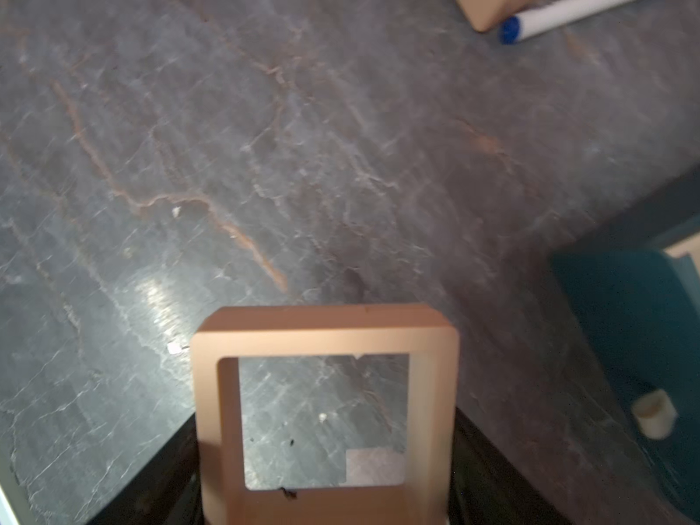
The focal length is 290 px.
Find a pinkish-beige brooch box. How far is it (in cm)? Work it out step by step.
Location: (326, 327)
Edge pixels: (195, 414), (455, 414)
Size in the image = 455 - 195 = 260 px
True size ≈ 6.6 cm
Depth = focal length * true size / size in the image = 290 * 6.6 / 260 = 7.4 cm
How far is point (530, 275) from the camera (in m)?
0.204
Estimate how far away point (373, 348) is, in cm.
7.5
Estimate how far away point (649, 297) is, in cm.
15.8
